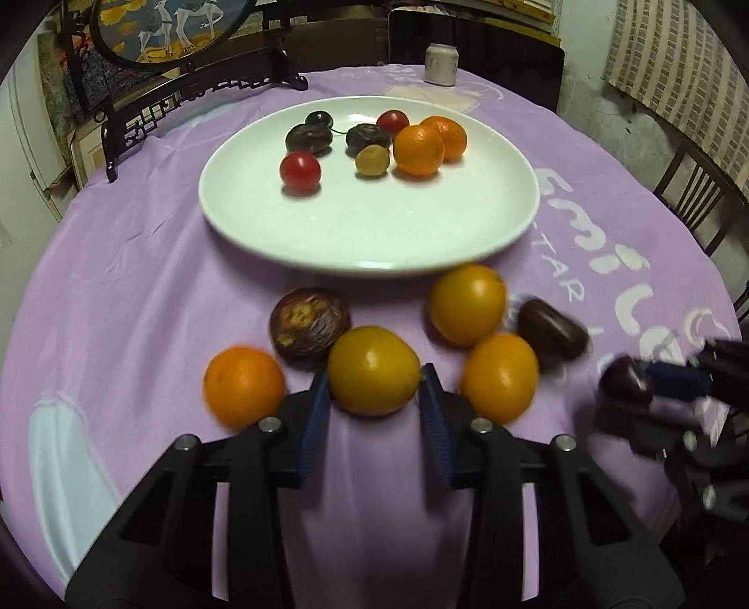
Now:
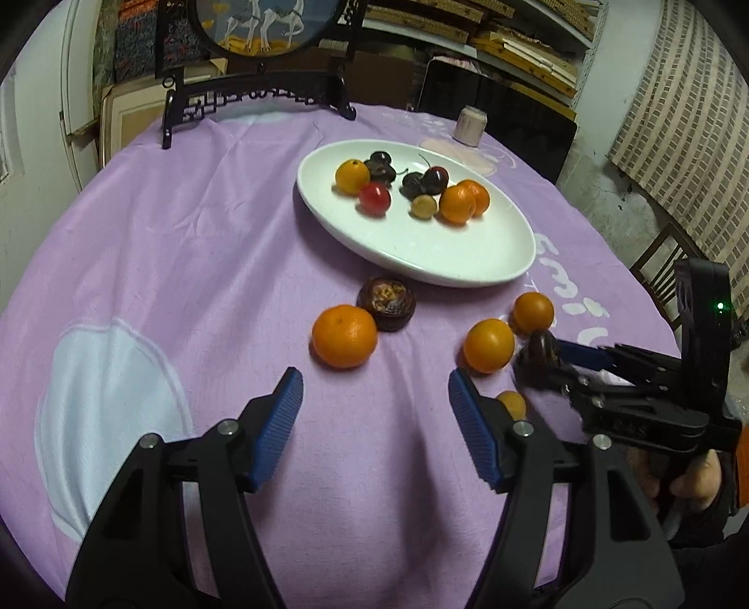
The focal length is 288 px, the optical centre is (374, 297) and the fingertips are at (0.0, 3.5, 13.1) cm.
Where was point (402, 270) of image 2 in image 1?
[332, 272]
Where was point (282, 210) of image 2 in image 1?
[193, 222]
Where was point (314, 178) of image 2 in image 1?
[228, 171]
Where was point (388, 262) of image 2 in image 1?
[307, 267]
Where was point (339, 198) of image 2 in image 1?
[263, 184]
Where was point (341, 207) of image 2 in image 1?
[260, 196]
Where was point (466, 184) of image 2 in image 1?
[429, 122]
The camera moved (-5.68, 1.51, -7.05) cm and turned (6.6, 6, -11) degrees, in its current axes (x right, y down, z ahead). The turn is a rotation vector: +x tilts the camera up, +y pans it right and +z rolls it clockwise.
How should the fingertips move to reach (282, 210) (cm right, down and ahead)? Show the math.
In image 1: (193, 222)
Lens distortion: too large to triangulate
Estimated depth ≈ 23.8 cm
Right of the camera ≈ -8.1 cm
Down from the camera ≈ -7.7 cm
From the fingertips = (right, down, depth) - fingertips = (-8.1, -7.7, 23.8) - (0.0, 3.5, 13.1) = (-8.1, -11.2, 10.7) cm
Between the fingers? no
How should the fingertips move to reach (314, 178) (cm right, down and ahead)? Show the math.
In image 1: (228, 171)
Lens distortion: too large to triangulate
Estimated depth ≈ 26.5 cm
Right of the camera ≈ -5.9 cm
Down from the camera ≈ -11.8 cm
From the fingertips = (right, down, depth) - fingertips = (-5.9, -11.8, 26.5) - (0.0, 3.5, 13.1) = (-5.9, -15.3, 13.4) cm
Between the fingers? no
